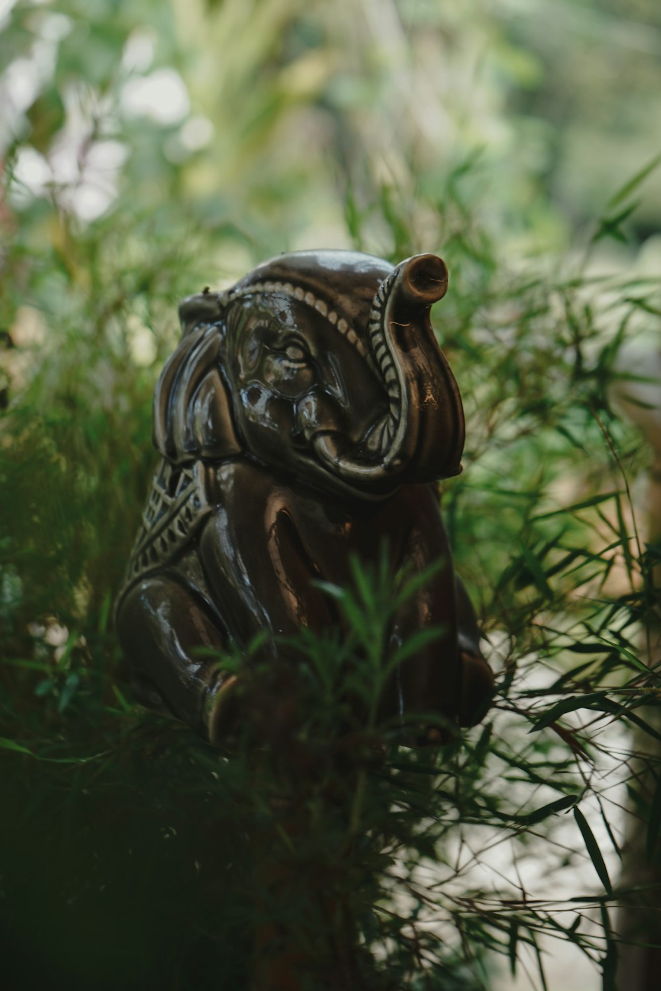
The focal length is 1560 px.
In this image, the depth of the elephant statue is roughly 97 centimetres.
The spot at pixel 360,360 appears at a camera distance of 93 centimetres.
The spot at pixel 311,468 lies at roughly 95 centimetres from the camera.
The distance from the camera to the spot at pixel 431,540 is 99 centimetres.
